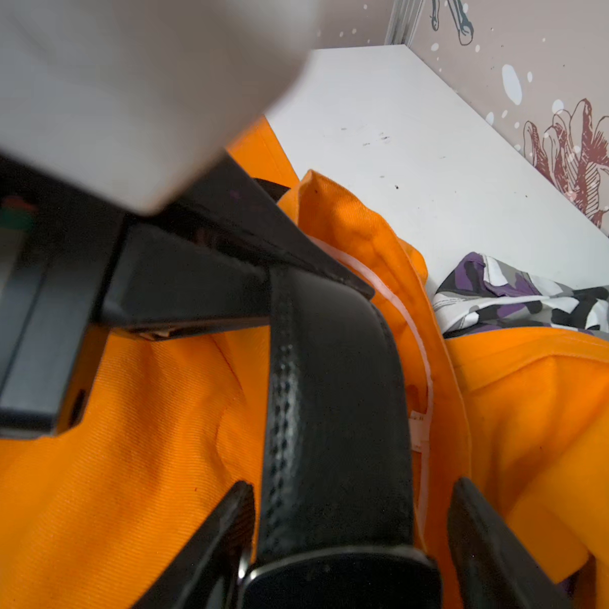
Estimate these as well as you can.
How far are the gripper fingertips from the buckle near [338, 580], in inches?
1.1

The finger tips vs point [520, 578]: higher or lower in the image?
higher

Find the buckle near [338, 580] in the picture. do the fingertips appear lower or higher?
higher

